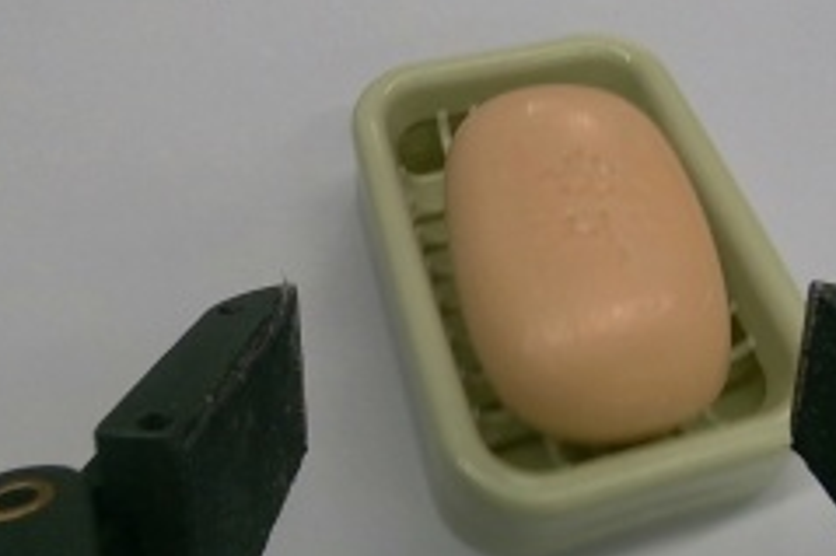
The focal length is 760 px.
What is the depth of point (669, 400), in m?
0.150
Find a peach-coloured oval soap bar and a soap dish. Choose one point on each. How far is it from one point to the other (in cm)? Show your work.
Peach-coloured oval soap bar: pixel (578, 232), depth: about 15.9 cm
Soap dish: pixel (536, 494), depth: about 14.2 cm
Gap across the image: about 5.1 cm
Depth gap = 15.9 - 14.2 = 1.7 cm
Total distance = sqrt(gap across the image^2 + depth gap^2) = sqrt(5.1^2 + 1.7^2) = 5.4 cm
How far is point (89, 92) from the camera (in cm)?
23.8
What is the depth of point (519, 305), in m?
0.153
